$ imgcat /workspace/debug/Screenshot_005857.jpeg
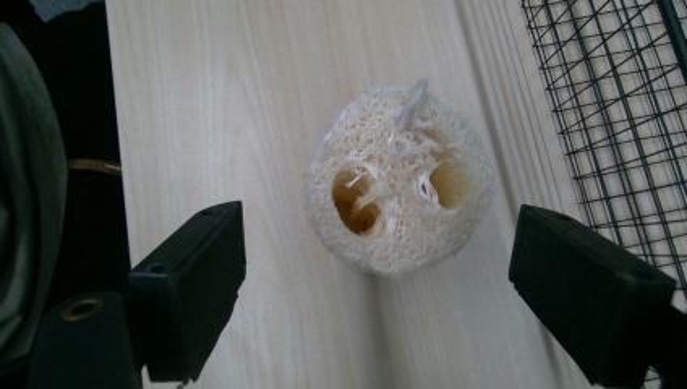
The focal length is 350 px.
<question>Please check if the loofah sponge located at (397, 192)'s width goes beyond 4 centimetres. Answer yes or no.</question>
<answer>Yes.</answer>
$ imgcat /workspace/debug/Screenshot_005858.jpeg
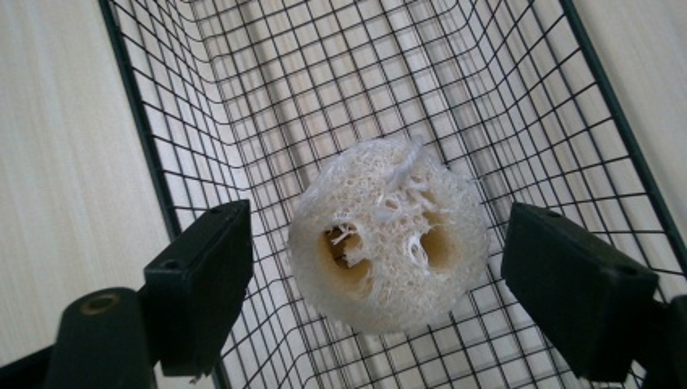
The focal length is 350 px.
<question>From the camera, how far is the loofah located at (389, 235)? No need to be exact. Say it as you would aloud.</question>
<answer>Eleven centimetres.</answer>
